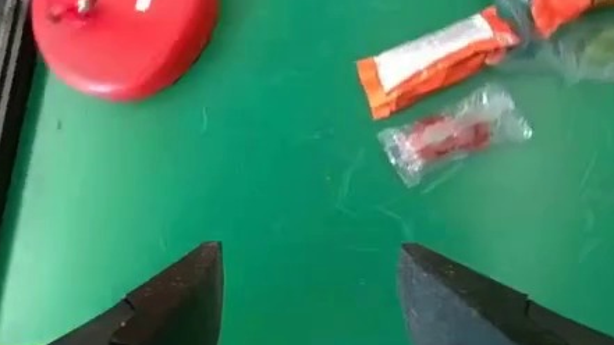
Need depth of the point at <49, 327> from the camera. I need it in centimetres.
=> 33.5 cm from the camera.
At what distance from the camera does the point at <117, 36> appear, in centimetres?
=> The camera is 30.7 cm from the point at <117, 36>.
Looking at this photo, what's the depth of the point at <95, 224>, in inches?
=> It's 13.1 in away.
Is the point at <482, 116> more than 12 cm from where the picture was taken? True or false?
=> True
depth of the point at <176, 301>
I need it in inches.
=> The depth is 2.8 in.
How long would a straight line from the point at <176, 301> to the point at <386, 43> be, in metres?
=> Around 0.255 m, point to point.
